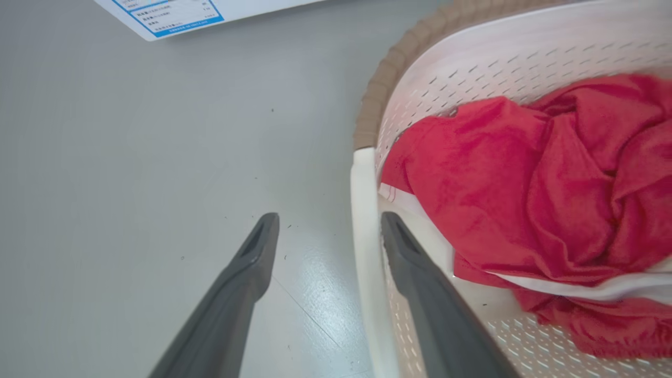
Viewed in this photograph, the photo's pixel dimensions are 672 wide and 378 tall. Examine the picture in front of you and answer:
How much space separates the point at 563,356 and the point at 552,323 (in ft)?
0.112

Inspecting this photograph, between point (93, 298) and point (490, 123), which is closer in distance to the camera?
point (490, 123)

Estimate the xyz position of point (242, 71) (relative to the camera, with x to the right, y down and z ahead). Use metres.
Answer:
(-0.093, -0.126, 0.248)

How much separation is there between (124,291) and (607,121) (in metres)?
0.446

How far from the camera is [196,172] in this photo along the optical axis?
0.835 feet

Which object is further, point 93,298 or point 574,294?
point 93,298

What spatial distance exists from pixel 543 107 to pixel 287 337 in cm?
31.1

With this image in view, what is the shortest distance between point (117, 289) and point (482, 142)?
0.383m

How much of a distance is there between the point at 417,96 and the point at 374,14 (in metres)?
0.131

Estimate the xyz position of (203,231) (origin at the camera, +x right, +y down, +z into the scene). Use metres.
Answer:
(-0.134, 0.032, 0.257)

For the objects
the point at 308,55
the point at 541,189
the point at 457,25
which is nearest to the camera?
the point at 457,25

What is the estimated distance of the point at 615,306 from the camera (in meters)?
0.165

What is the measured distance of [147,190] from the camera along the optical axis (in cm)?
25.6

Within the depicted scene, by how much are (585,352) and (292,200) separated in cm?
26.4

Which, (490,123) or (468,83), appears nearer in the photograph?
(468,83)

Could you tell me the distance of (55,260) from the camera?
26.0 centimetres

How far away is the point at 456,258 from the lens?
0.780 feet

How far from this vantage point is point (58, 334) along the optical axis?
0.862 feet

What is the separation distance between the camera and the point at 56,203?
0.258 metres

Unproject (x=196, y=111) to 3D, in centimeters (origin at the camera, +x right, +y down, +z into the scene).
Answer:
(-14.0, -8.8, 25.2)

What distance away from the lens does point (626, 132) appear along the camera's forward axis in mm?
167

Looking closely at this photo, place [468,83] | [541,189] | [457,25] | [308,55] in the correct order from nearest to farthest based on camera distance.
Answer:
[457,25]
[468,83]
[541,189]
[308,55]

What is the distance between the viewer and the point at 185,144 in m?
0.253
